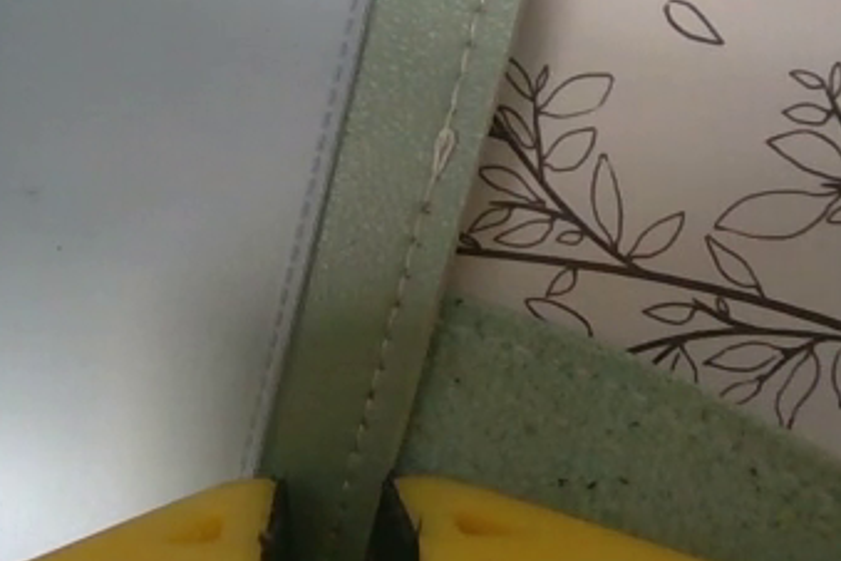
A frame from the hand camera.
Q: Figure out the three-component gripper-frame offset to the open card holder seen at (450,179). Measure in centimeters.
A: right: 1.0, up: 3.2, forward: 0.9
